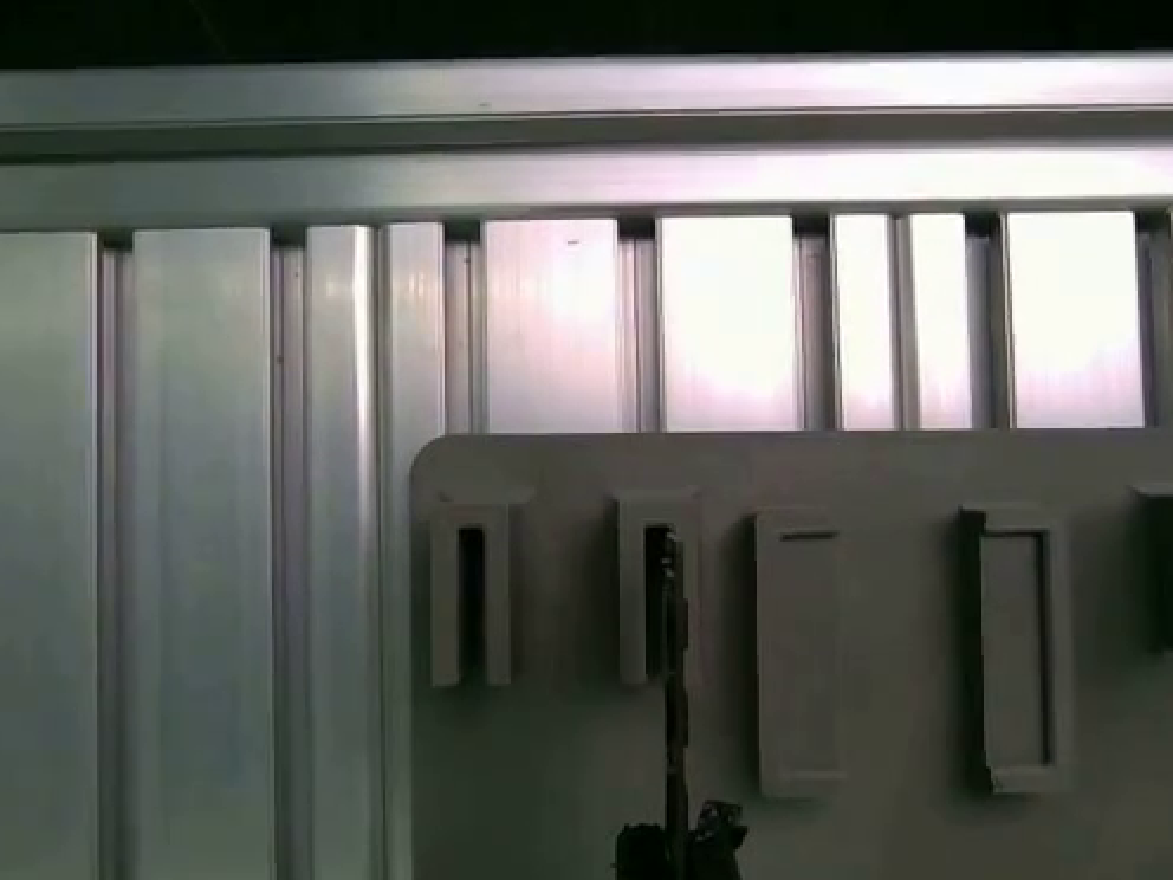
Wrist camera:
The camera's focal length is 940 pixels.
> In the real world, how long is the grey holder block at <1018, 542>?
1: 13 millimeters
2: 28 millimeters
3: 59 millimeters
3
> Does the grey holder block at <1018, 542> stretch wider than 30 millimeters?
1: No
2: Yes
1
